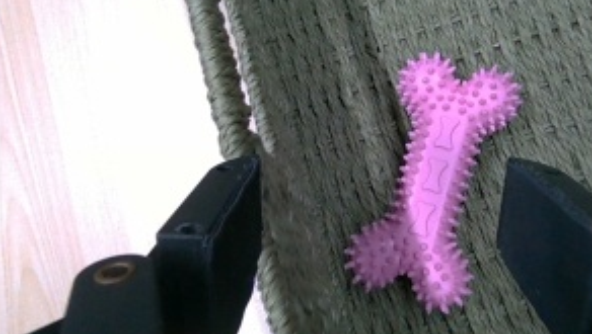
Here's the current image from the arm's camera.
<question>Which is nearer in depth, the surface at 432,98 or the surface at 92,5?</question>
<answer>surface at 432,98</answer>
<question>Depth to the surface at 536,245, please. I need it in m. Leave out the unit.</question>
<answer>0.082</answer>
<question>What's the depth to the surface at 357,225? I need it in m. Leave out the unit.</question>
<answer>0.229</answer>
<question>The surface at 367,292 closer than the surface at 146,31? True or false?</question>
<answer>true</answer>
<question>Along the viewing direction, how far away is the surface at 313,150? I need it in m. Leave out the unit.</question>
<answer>0.239</answer>
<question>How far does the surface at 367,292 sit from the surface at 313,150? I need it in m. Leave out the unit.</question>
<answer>0.079</answer>
